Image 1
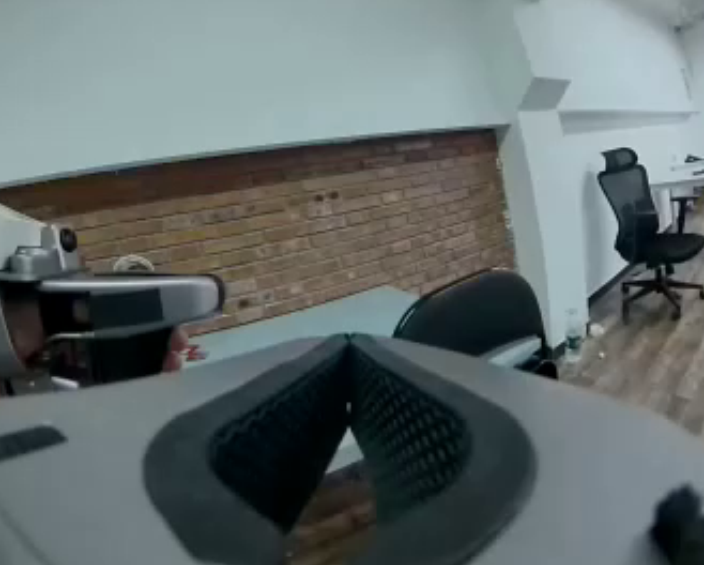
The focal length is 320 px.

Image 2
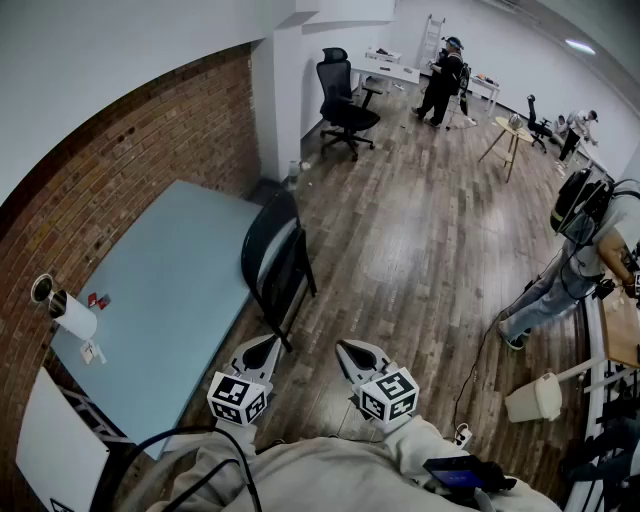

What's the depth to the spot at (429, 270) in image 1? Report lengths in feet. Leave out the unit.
5.4

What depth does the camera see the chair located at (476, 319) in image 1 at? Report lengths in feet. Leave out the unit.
2.3

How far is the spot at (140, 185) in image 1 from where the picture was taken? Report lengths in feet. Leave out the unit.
3.5

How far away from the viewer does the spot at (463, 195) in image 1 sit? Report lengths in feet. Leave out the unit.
5.5

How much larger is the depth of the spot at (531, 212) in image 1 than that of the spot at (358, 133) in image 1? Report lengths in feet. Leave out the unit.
1.6

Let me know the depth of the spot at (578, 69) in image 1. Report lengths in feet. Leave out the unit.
6.0

